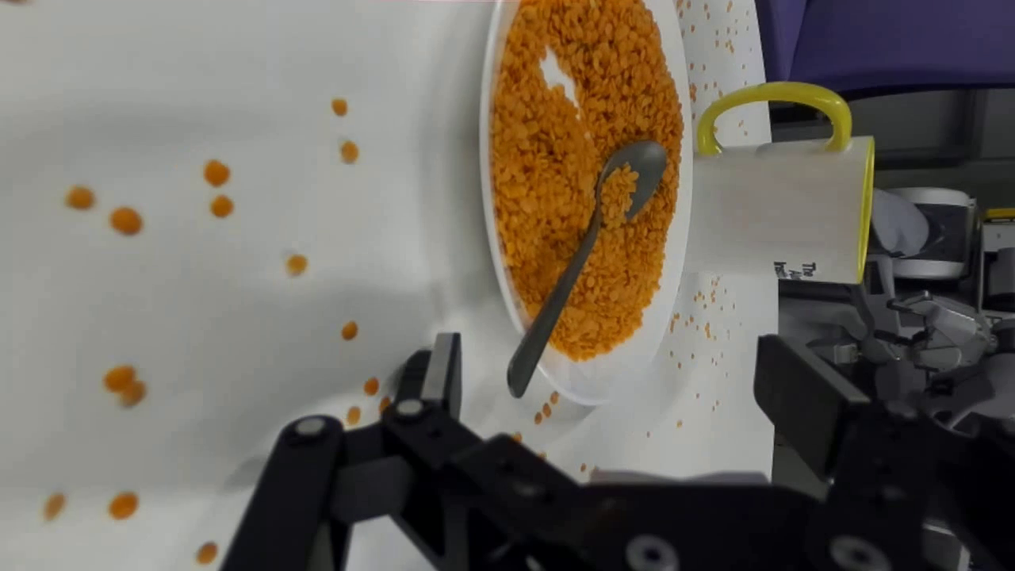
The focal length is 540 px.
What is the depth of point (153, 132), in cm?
9.3
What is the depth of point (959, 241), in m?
1.494
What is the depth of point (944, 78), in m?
1.179
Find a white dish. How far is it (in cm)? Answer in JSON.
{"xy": [583, 379], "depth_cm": 20.7}
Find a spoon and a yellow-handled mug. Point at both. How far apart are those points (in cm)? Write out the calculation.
Spoon: pixel (643, 153), depth ≈ 22.8 cm
Yellow-handled mug: pixel (783, 193), depth ≈ 28.7 cm
Gap in the image plane ≈ 9.0 cm
Depth gap = 28.7 − 22.8 = 5.9 cm
Distance = √(gap in the image plane² + depth gap²) = √(9.0² + 5.9²) = 10.8 cm
